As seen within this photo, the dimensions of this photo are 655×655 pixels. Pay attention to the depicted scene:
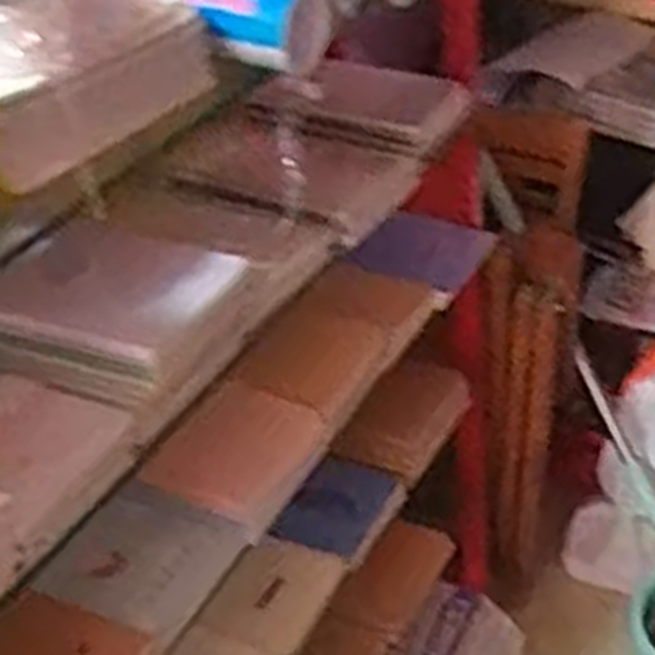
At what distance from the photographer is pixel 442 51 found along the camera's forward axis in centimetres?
138.6

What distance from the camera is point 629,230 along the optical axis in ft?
5.91

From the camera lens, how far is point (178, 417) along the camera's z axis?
88.1 centimetres

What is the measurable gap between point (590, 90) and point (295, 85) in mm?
847

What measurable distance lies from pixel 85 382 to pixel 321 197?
0.36m

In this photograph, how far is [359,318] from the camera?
1.12m

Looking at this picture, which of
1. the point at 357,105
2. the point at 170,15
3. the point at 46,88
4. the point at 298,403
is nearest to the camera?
the point at 46,88

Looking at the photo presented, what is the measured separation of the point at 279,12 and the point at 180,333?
0.25 m

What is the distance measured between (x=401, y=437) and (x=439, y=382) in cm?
9.1

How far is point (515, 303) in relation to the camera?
1490 mm

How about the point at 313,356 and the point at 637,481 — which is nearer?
the point at 313,356

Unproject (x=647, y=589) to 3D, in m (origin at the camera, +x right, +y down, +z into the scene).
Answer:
(0.463, 0.377, 1.627)

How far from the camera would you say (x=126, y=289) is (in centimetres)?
92.3

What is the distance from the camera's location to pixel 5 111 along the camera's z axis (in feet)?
2.41

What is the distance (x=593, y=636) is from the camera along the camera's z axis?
5.449 feet

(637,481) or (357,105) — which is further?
(637,481)

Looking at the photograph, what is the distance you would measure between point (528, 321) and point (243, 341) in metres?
0.65

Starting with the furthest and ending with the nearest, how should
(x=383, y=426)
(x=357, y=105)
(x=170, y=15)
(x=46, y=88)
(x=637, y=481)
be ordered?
(x=637, y=481) > (x=383, y=426) > (x=357, y=105) > (x=170, y=15) > (x=46, y=88)

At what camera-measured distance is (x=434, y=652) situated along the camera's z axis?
1.59 m

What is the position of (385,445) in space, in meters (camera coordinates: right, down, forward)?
(0.068, 0.139, 1.352)

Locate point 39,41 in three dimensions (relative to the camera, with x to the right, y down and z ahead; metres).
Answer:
(-0.172, -0.170, 0.731)

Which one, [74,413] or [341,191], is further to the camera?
[341,191]

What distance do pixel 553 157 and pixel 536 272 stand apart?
10.36 inches
